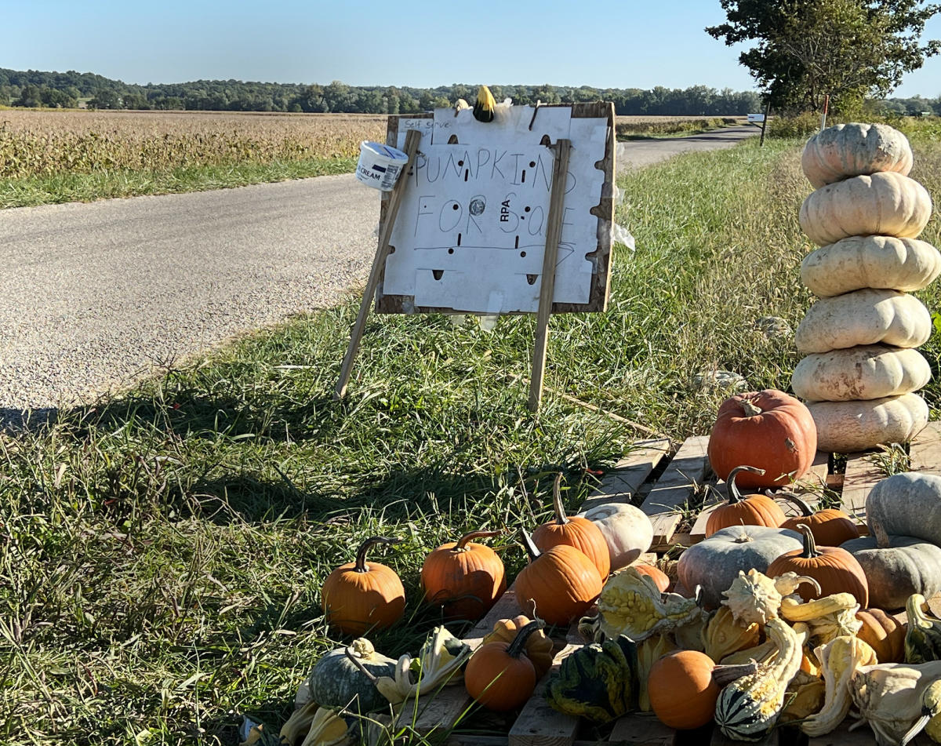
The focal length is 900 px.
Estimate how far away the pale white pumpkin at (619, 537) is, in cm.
344.5
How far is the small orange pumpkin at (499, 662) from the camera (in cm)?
249.8
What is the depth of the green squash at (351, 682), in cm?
255.2
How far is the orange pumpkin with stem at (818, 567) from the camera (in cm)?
258.6
